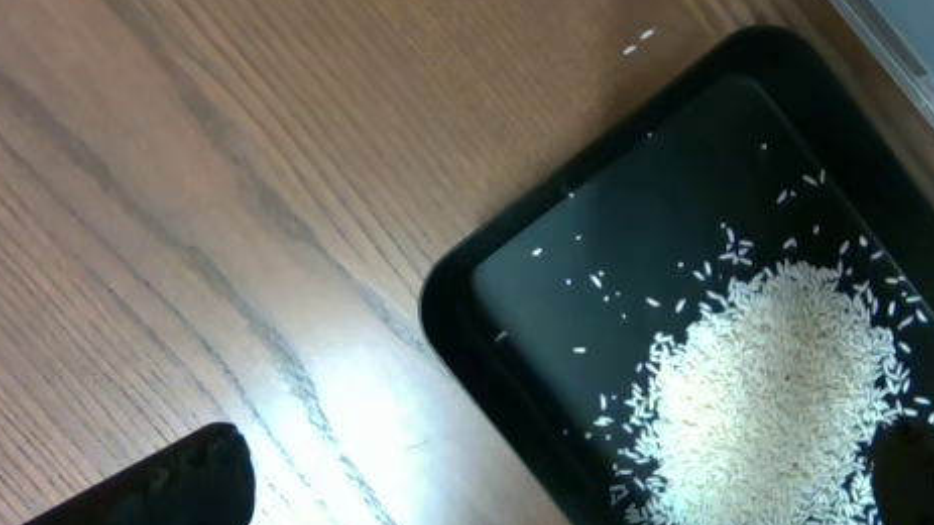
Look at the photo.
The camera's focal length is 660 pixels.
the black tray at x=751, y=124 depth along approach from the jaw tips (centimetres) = 20.8
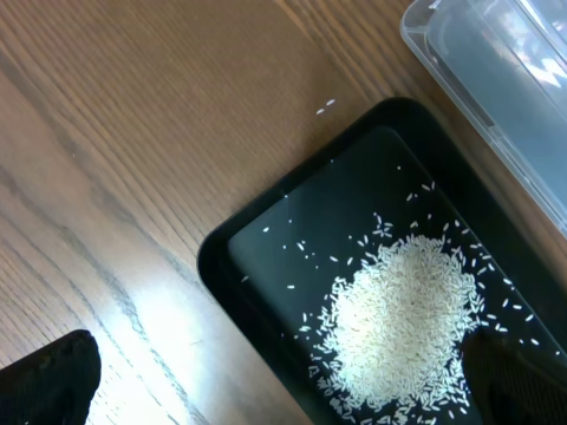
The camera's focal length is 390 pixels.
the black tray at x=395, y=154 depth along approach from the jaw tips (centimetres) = 20.8
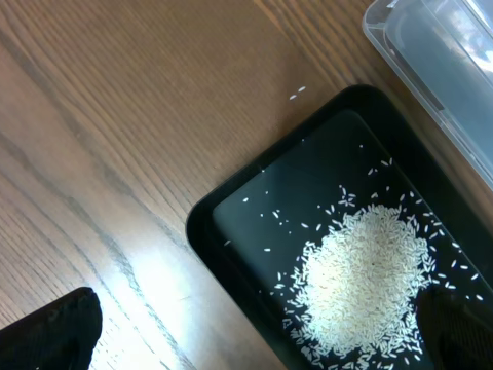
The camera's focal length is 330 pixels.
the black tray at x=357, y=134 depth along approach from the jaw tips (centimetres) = 20.8
